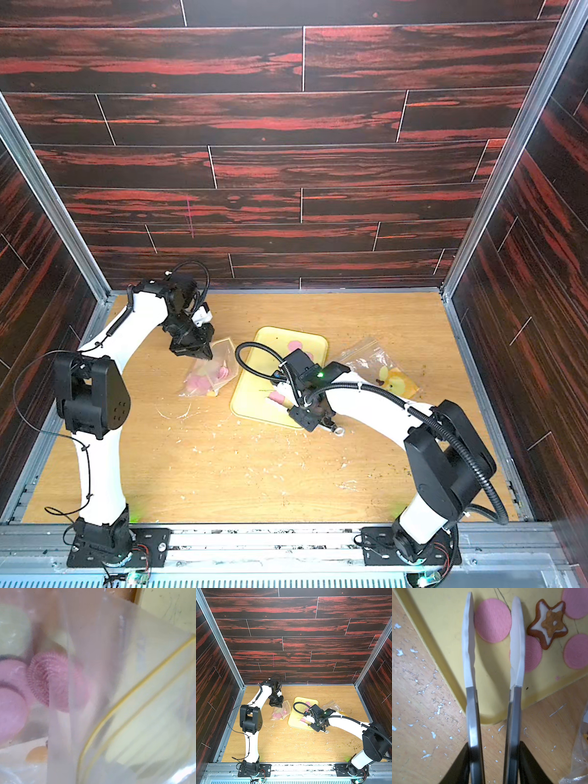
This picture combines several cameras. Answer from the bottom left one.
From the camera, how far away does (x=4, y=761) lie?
0.199 m

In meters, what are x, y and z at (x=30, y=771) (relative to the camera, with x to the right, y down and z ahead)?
(-0.062, 0.072, 0.214)

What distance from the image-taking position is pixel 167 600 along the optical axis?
7.79 inches

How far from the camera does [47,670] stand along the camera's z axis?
168mm

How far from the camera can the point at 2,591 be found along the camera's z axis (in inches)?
5.65

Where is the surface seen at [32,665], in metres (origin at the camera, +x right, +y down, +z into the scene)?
(-0.048, -0.014, 0.170)

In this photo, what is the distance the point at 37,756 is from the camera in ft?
0.692

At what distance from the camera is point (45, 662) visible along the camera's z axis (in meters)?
0.168

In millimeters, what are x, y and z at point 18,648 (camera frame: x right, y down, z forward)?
(-57, -25, 164)

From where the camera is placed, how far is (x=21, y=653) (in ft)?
0.545

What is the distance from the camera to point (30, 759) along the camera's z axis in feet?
0.685

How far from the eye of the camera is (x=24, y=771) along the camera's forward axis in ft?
0.695
